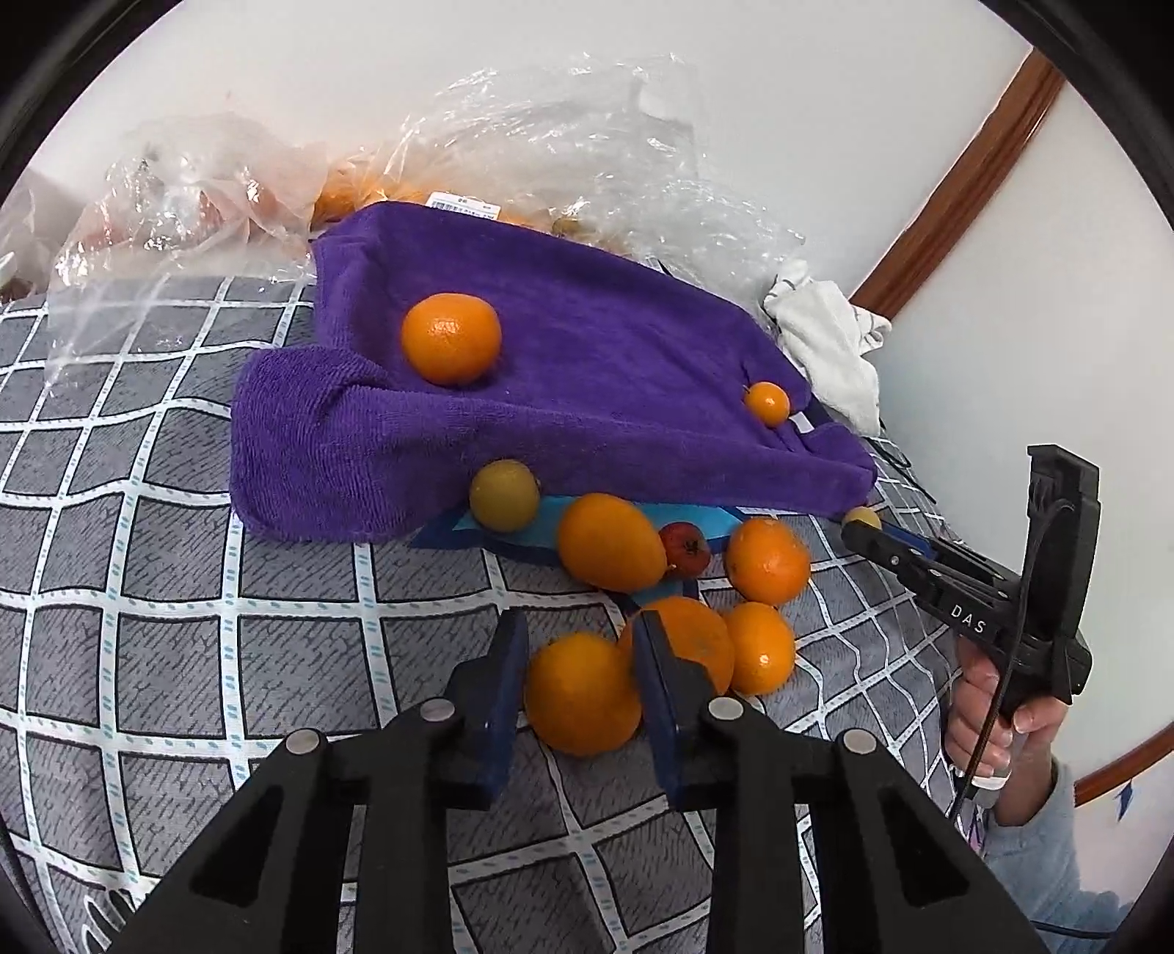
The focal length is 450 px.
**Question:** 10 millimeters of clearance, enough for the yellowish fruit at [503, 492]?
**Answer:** no

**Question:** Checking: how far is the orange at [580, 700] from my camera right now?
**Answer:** It's about 104 millimeters away.

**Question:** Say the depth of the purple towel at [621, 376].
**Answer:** That's 255 millimeters.

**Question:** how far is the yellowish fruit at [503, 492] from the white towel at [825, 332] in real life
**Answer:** Estimated: 412 millimeters.

